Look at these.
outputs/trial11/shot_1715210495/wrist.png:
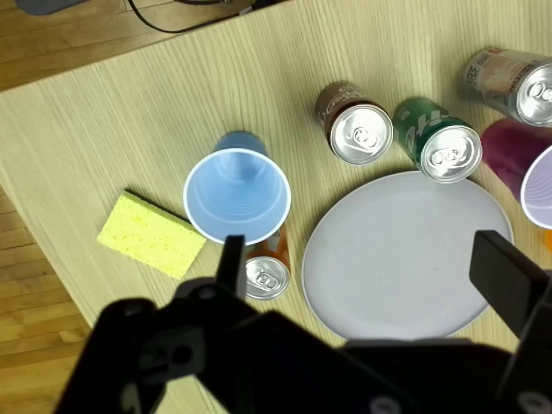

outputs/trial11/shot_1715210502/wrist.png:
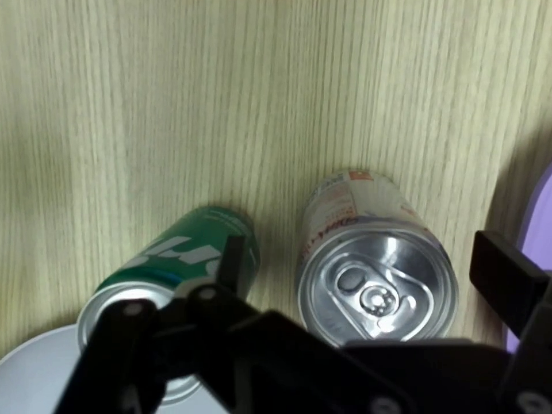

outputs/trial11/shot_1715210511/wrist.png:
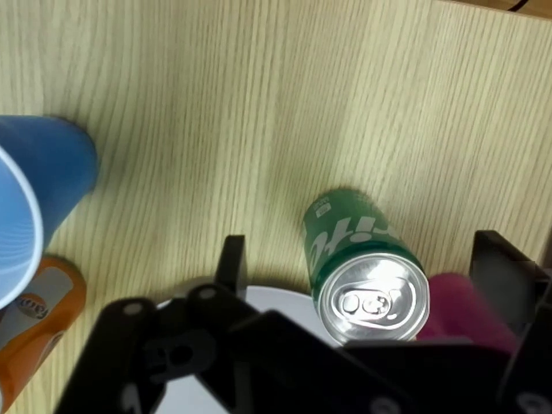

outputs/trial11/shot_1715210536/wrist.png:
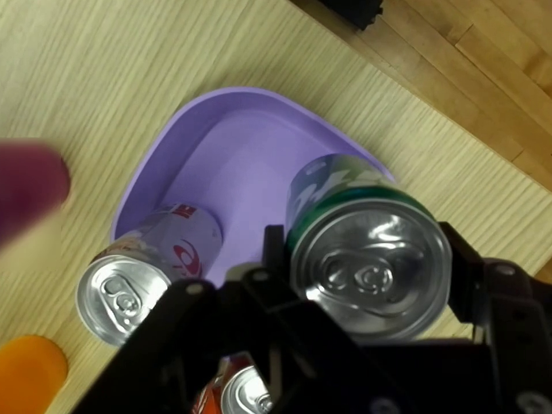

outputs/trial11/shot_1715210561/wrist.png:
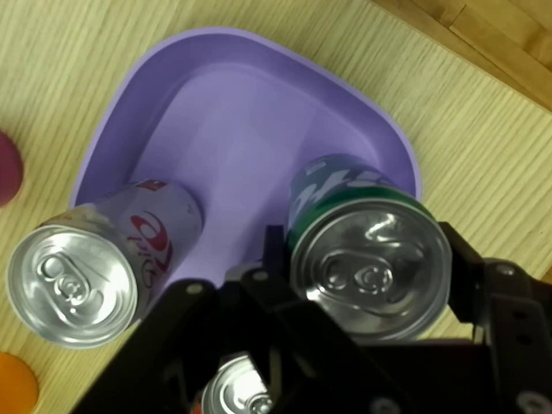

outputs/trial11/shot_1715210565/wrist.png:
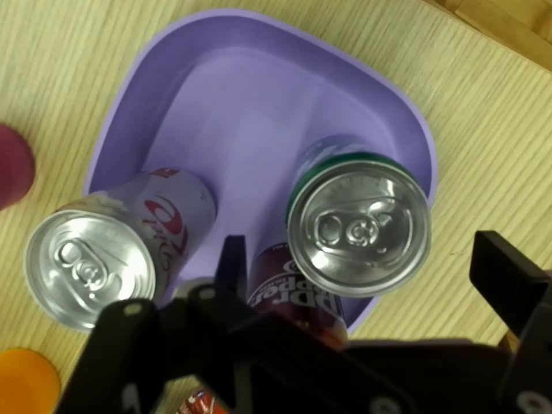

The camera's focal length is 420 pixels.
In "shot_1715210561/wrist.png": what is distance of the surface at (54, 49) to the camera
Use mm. 258
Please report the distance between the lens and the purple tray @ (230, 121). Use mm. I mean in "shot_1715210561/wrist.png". 262
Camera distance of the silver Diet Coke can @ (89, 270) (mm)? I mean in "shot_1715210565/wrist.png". 165
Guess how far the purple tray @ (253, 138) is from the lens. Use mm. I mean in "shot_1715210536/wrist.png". 303
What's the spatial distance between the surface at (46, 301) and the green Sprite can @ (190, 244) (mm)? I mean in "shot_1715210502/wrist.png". 150
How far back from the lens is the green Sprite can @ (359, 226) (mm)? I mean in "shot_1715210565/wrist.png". 160
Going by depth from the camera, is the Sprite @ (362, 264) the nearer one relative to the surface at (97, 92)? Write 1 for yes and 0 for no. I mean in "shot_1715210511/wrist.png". 1
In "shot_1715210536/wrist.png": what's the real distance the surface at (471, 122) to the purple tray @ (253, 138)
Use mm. 904
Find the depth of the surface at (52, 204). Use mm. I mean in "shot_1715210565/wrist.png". 281
